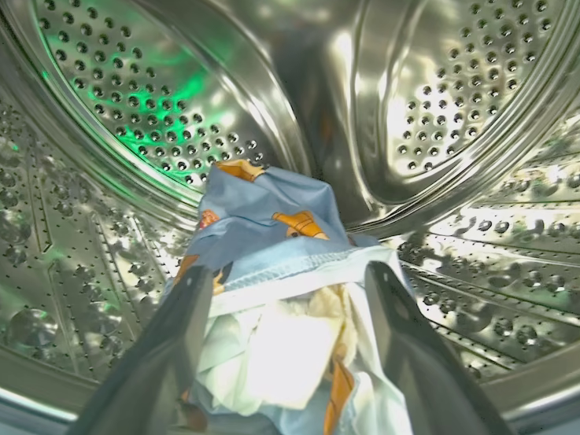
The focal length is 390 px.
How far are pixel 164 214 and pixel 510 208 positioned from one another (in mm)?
333

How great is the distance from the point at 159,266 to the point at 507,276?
0.298 m

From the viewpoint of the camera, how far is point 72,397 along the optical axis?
0.153 metres

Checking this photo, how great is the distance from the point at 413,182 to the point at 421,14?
0.544ft

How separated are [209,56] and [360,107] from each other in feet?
0.473

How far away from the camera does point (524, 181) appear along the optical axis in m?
0.342

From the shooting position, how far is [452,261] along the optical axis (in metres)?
0.352

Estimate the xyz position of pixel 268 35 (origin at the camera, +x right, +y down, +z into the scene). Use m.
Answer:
(-0.018, -0.154, 0.322)

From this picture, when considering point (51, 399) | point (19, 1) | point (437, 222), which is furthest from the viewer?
point (437, 222)

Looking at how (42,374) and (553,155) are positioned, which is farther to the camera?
(553,155)

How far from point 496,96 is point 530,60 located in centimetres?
4.0

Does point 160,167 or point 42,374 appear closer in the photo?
point 42,374

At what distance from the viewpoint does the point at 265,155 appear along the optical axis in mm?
398

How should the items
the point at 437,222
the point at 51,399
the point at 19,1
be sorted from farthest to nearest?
the point at 437,222 → the point at 19,1 → the point at 51,399

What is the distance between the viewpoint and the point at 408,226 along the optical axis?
1.346 feet

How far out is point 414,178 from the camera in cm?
40.8

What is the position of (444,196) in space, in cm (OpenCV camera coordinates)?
(16.2, -2.2, 40.2)

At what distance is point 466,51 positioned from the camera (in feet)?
1.104

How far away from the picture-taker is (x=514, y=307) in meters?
0.288

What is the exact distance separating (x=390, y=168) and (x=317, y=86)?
4.74 inches

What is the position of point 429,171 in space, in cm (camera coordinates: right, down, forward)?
(14.7, -4.8, 40.5)

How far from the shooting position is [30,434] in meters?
0.138

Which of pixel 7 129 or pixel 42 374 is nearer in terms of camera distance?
pixel 42 374
